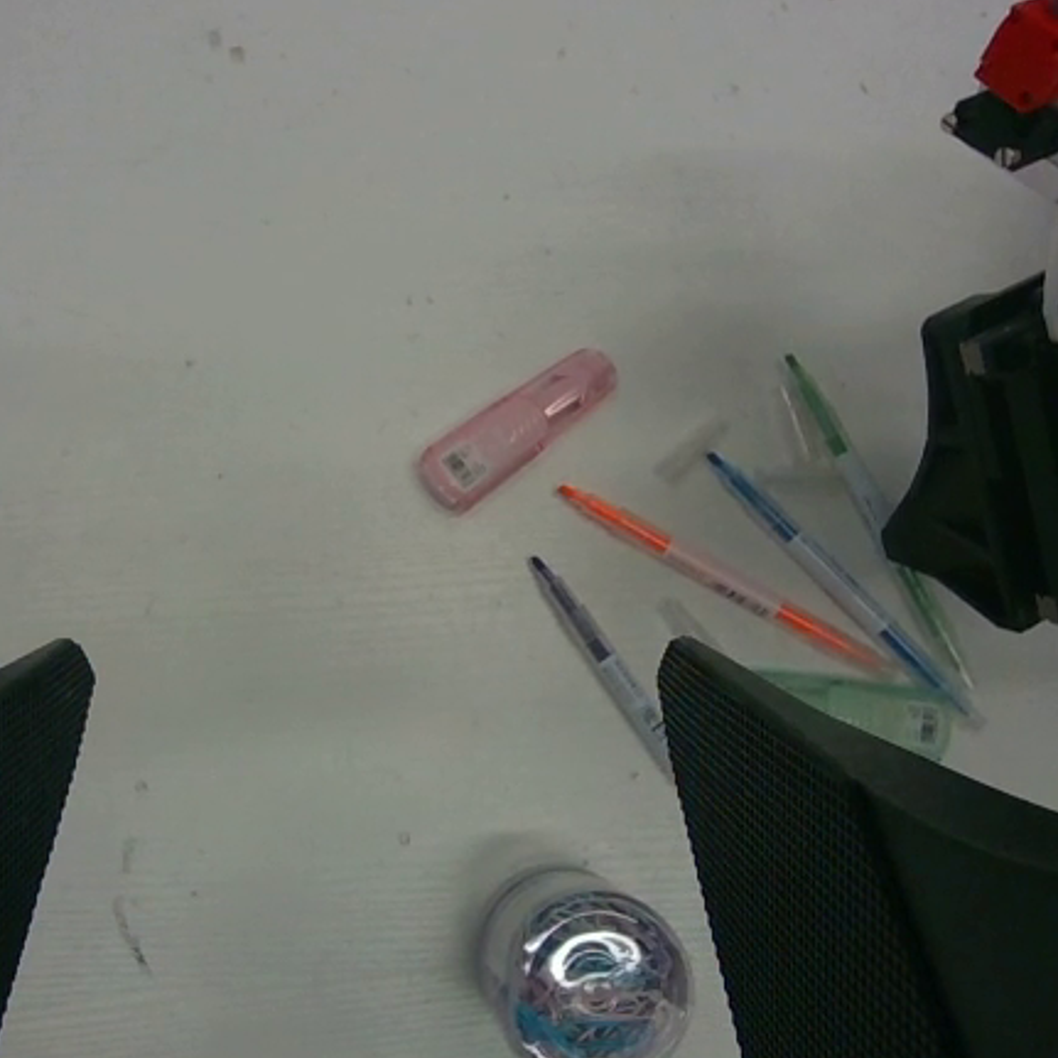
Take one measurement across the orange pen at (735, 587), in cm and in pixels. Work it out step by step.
True size ≈ 14.3 cm
Endpoints: (558, 489), (886, 671)
Size in pixels = √((886 − 558)² + (671 − 489)²) = 375 px
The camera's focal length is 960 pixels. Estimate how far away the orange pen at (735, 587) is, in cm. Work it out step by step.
Distance from the camera = focal length × true size ÷ size in pixels = 960 × 14.3 ÷ 375 = 36.6 cm
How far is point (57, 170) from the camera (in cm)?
36.4
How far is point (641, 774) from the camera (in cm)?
34.6
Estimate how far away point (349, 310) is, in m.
0.37
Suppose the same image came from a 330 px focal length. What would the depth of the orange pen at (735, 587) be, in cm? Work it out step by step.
Distance from the camera = focal length × true size ÷ size in pixels = 330 × 14.3 ÷ 375 = 12.6 cm
